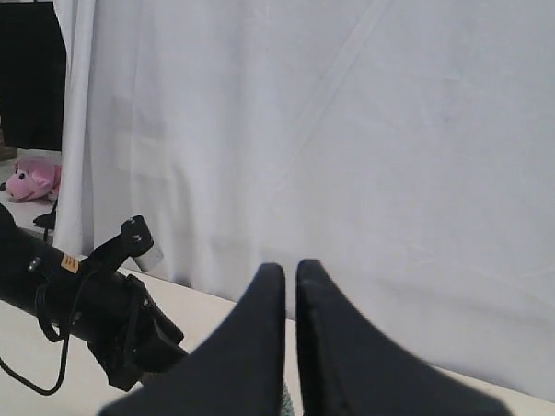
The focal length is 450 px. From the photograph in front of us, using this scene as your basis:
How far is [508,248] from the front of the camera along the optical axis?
65.1cm

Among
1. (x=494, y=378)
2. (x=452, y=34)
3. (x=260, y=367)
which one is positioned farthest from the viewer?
(x=494, y=378)

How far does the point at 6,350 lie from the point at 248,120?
0.520 m

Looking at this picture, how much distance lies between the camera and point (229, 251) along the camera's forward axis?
2.813 ft

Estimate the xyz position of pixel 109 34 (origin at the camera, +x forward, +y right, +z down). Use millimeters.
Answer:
(824, -309, -319)

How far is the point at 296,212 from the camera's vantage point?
0.777m

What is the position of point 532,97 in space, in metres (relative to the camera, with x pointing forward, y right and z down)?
(0.592, 0.330, -0.144)

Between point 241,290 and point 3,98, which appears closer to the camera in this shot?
point 241,290

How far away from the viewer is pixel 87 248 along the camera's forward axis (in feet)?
3.315

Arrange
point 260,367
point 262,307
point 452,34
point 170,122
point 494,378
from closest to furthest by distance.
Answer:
point 260,367 → point 262,307 → point 452,34 → point 494,378 → point 170,122

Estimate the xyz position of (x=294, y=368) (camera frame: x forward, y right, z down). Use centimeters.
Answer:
(70.5, 2.5, 24.4)

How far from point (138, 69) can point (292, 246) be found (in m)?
0.425

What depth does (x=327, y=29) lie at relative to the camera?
0.680 m

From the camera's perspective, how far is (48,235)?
1118 mm

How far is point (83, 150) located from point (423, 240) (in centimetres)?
67.0

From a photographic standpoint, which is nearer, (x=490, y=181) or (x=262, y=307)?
(x=262, y=307)

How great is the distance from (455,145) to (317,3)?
29.3 centimetres

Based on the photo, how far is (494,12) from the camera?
587 millimetres

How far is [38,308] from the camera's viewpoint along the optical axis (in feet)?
1.257

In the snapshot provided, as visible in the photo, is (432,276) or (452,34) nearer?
(452,34)

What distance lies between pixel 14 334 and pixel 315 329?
802mm

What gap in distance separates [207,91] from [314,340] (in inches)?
29.50

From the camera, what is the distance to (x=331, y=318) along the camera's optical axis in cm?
8.6
